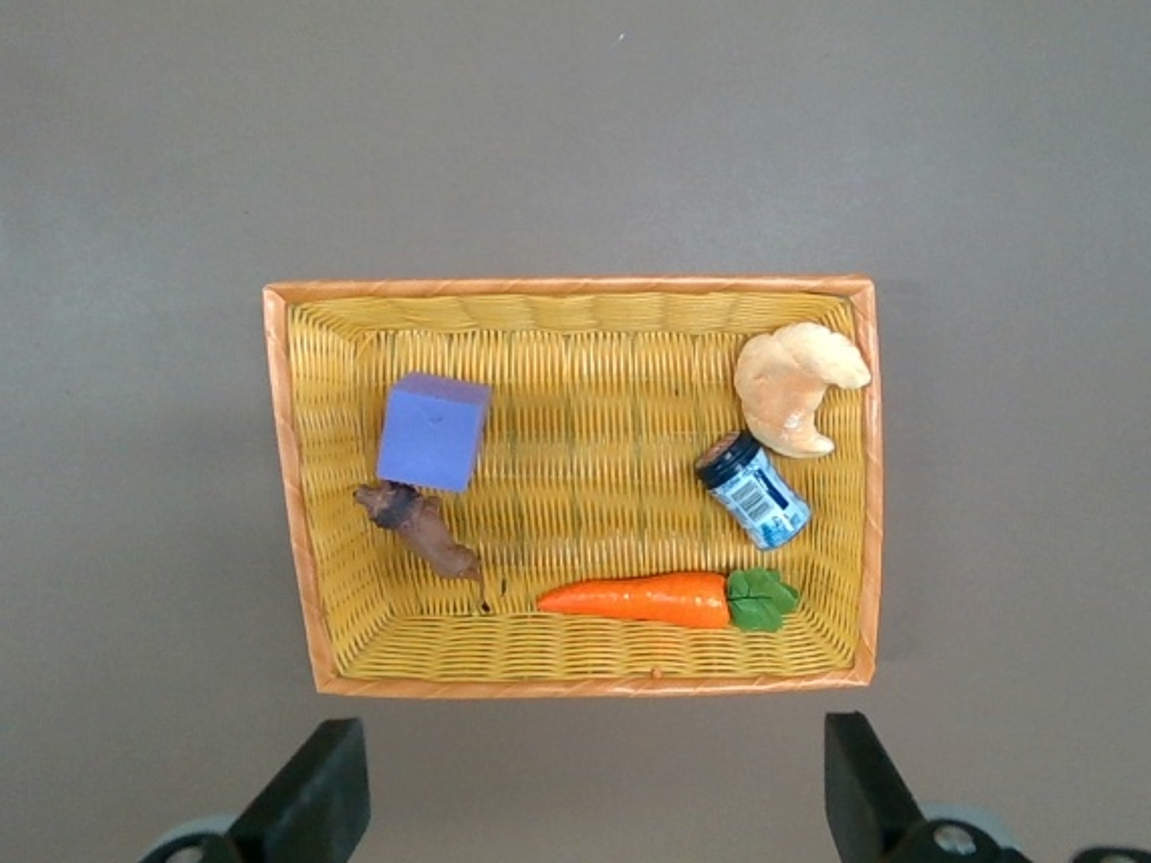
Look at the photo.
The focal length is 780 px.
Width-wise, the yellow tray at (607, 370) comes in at 40 cm.
